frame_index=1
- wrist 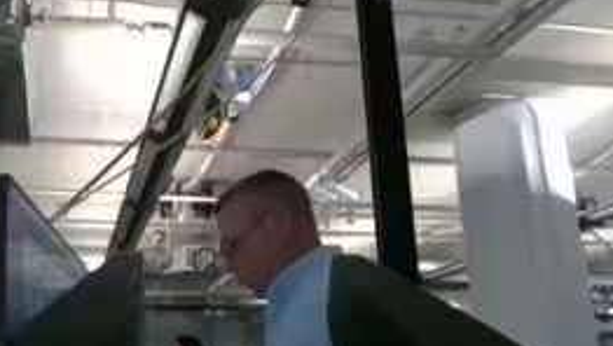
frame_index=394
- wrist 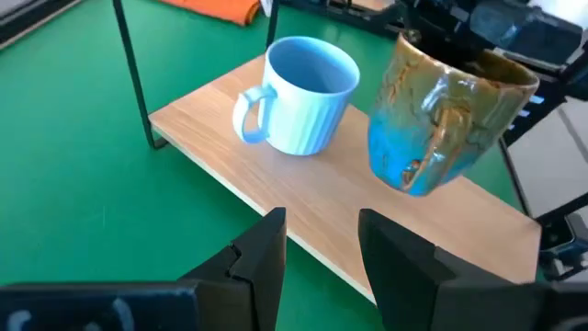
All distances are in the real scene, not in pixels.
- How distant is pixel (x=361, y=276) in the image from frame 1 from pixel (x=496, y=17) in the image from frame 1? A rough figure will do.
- 10 feet
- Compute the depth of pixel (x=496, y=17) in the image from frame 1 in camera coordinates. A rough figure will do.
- 10 feet
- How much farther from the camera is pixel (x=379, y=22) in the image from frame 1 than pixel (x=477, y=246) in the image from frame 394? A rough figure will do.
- 2 feet
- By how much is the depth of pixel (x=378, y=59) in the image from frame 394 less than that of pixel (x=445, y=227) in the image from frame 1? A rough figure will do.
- 14 feet
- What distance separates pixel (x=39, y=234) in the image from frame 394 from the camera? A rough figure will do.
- 1 foot
